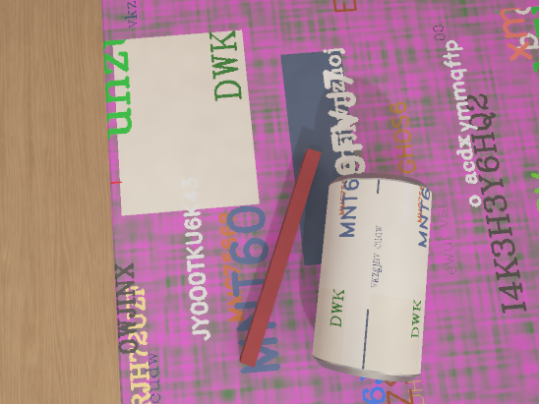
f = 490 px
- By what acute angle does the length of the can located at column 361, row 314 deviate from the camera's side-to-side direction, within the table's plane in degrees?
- 83°
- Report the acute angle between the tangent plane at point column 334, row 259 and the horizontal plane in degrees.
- 61°
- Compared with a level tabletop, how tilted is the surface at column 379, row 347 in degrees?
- 3°
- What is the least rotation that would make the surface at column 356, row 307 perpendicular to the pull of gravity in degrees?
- 29°
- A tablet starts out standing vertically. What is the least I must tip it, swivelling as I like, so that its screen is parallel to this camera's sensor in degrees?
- 79°
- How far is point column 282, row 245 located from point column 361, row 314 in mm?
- 76 millimeters
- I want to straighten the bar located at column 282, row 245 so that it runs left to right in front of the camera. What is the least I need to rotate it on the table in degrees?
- 72°
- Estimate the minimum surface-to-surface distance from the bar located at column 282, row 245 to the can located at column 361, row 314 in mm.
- 14 millimeters
